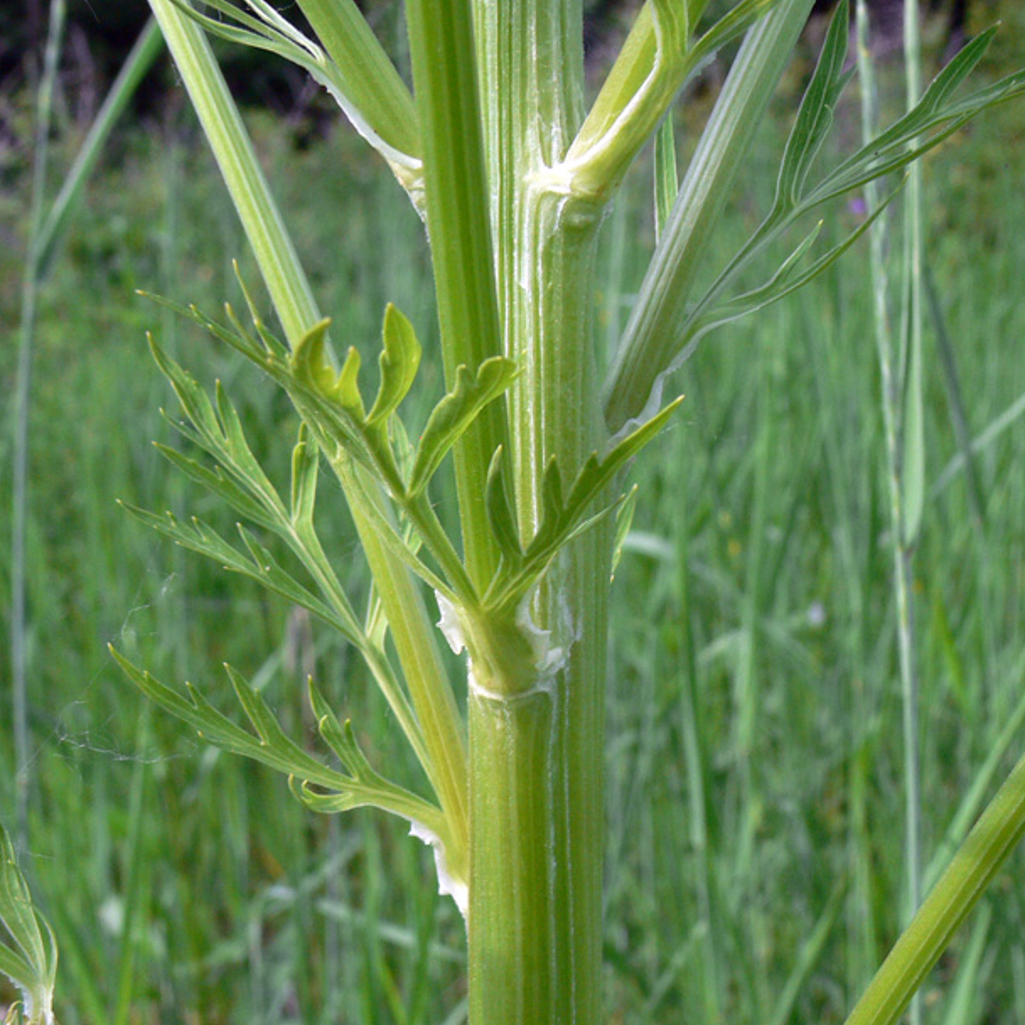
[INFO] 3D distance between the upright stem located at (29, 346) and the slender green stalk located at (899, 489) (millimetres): 228
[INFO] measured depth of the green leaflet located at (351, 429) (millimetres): 236
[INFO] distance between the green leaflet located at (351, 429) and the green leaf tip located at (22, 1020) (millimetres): 99
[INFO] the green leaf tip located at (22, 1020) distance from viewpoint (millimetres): 266
